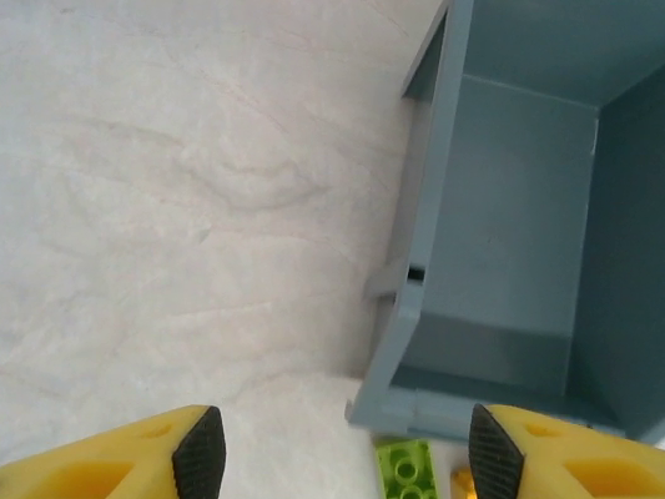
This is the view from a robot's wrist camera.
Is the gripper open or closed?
It is open.
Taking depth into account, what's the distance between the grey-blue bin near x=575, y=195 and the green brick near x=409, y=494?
220 mm.
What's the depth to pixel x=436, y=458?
300 mm.
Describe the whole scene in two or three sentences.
A grey-blue plastic bin that looks empty sits on a pale, marbled surface at the right of the view. Two yellow gripper fingers with dark tips reach in from the bottom corners. Between them, at the bottom edge, are a green studded brick and part of a yellow-orange object.
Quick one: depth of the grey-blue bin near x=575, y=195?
327 mm.
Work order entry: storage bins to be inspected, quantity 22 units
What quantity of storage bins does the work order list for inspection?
22 units
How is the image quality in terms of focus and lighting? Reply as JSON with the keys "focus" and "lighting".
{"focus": "slightly soft", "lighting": "bright enough to see clearly"}
